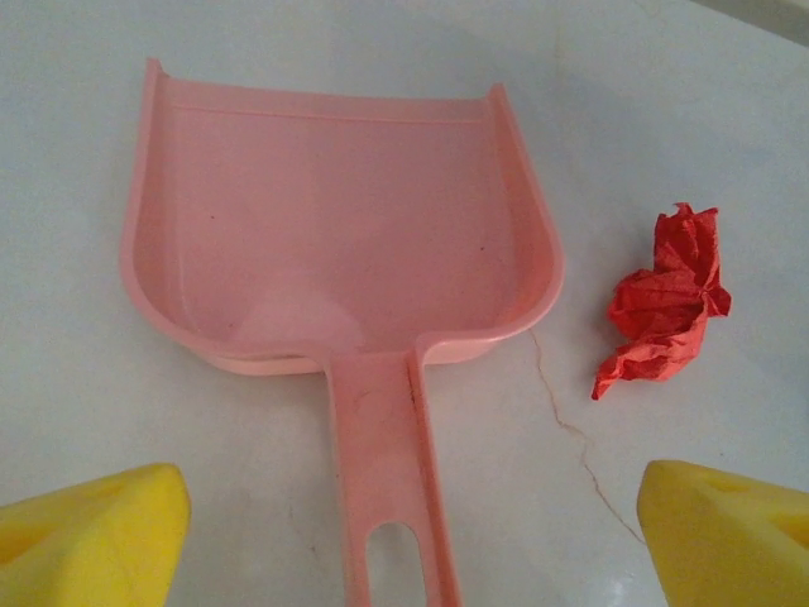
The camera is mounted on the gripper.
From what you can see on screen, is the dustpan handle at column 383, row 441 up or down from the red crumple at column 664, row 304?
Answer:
Down
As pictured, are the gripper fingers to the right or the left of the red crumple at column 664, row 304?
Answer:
Left
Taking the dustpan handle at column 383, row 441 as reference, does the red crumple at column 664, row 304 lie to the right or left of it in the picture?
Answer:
Right
